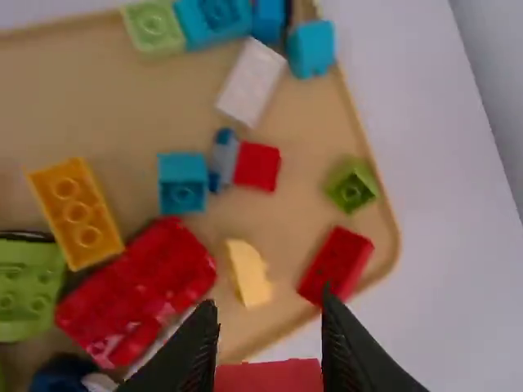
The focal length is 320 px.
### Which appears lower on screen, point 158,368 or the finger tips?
Point 158,368 is lower in the photo.

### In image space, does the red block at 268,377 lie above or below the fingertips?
In the shot, the red block at 268,377 is below the fingertips.

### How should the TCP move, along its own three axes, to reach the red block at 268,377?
For the jaws to reach the red block at 268,377, they need to travel 0.1 centimetres to the left, 0.9 centimetres down and 1.4 centimetres back.

